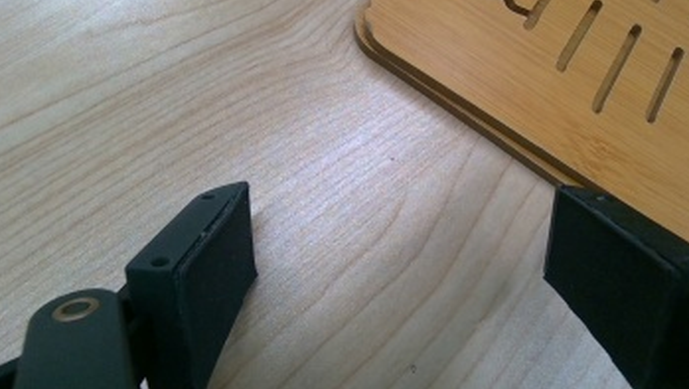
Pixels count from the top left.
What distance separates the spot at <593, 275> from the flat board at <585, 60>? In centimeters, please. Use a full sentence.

From the spot at <593, 275> to the flat board at <585, 60> it is 8.0 cm.

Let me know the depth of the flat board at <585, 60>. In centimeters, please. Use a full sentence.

Along the camera's viewing axis, the flat board at <585, 60> is 12.6 cm out.

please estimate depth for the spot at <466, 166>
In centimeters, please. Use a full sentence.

From where the picture was taken, the spot at <466, 166> is about 11.9 cm away.

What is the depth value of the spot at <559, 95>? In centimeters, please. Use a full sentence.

Seen from the camera, the spot at <559, 95> lies at a depth of 12.1 cm.

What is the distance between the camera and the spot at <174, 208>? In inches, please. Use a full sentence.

Relative to the camera, the spot at <174, 208> sits at a depth of 4.3 in.

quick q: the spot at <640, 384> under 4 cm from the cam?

No.

